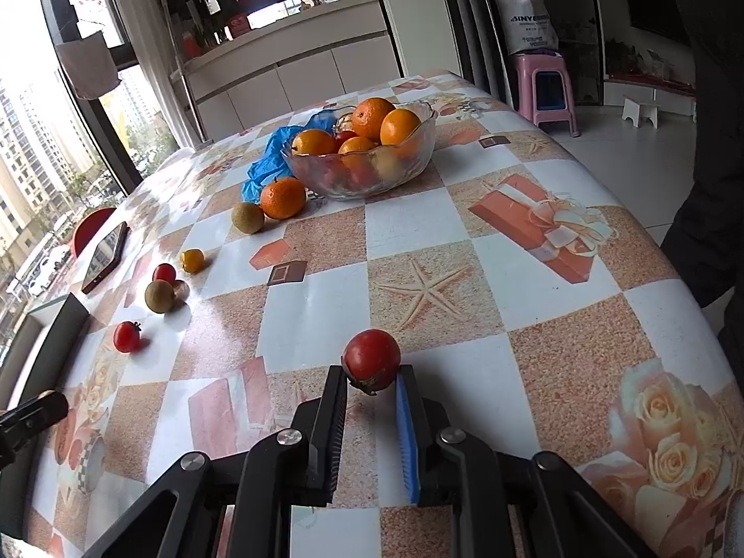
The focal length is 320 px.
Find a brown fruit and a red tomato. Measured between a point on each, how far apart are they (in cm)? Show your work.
Brown fruit: pixel (248, 218), depth ~ 23.4 cm
Red tomato: pixel (372, 359), depth ~ 11.1 cm
Offset across the image ~ 12.7 cm
Depth offset = 23.4 - 11.1 = 12.3 cm
Straight-line distance = sqrt(offset across the image**2 + depth offset**2) = sqrt(12.7**2 + 12.3**2) = 17.7 cm
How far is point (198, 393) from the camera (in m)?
0.153
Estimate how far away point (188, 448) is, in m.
0.130
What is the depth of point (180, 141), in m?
1.398
